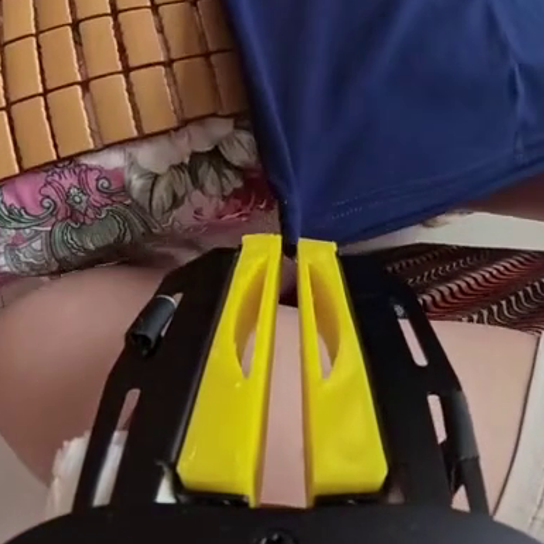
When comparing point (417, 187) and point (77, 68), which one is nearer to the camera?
point (77, 68)

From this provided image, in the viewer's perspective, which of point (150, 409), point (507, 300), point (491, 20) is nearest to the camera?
point (150, 409)

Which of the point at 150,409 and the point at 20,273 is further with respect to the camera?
the point at 20,273

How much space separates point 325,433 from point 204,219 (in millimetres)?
176

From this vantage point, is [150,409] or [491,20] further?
[491,20]

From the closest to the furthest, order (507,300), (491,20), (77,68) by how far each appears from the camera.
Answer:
(77,68), (491,20), (507,300)

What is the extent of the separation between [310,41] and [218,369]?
198 mm

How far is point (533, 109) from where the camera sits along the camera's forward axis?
251mm

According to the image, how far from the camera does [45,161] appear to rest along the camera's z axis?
7.04 inches

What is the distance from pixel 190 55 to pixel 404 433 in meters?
0.200

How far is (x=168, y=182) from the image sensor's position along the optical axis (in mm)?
208

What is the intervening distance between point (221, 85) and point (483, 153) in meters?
0.184

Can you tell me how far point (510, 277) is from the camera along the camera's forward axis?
38.8 cm

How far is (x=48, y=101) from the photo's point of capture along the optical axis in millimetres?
174

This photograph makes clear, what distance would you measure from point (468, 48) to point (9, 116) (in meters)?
0.287

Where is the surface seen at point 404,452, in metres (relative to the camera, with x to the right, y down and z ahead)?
(0.023, 0.033, 0.066)

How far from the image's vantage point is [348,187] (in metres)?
0.227

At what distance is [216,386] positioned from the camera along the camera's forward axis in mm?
77

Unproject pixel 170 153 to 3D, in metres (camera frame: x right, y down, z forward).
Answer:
(-0.054, -0.062, 0.200)

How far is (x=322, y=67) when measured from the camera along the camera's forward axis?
20.7 cm

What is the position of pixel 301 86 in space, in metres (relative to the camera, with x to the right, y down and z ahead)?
(0.016, -0.102, 0.206)

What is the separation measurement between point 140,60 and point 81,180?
0.070 meters

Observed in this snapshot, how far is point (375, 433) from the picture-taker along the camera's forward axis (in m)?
0.069
